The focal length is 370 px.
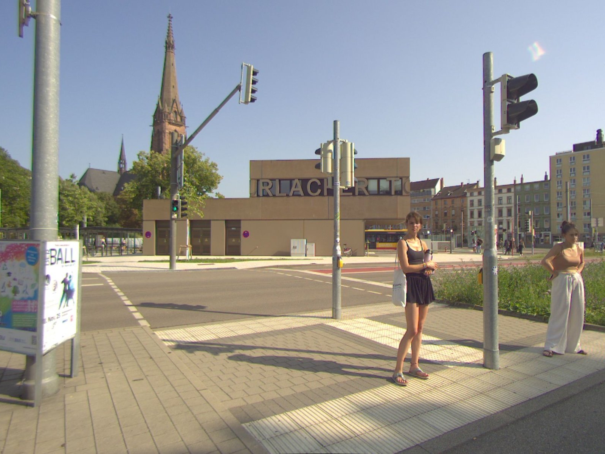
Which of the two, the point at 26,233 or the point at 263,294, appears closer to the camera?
the point at 26,233

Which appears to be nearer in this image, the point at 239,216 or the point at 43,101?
the point at 43,101

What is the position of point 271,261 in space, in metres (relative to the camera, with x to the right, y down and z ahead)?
(-1.61, 1.76, 19.69)

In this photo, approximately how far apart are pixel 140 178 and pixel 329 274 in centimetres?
8082

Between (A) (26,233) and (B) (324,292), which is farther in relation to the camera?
(B) (324,292)

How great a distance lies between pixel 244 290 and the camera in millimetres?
9783

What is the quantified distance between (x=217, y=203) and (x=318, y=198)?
27.5 ft

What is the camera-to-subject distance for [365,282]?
11777 millimetres

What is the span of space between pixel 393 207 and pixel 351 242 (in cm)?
415

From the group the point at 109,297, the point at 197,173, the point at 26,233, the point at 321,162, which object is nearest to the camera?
the point at 26,233

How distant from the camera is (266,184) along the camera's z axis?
99.8 feet

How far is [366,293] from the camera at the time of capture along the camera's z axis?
30.9ft

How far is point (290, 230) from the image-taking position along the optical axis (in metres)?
30.1

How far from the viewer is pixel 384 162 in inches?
1147

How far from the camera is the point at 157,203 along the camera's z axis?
1251 inches

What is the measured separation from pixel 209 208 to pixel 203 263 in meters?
12.7

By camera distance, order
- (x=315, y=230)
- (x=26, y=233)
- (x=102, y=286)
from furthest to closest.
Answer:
(x=315, y=230) > (x=102, y=286) > (x=26, y=233)

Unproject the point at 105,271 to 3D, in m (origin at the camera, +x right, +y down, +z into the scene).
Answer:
(-7.66, 1.67, 15.01)

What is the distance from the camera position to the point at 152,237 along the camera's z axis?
104ft

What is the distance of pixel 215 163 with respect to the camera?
80892 mm

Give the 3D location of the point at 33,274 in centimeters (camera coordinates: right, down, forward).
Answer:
(-209, 36, 303)

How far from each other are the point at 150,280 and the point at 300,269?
596 centimetres

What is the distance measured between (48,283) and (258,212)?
2726 centimetres
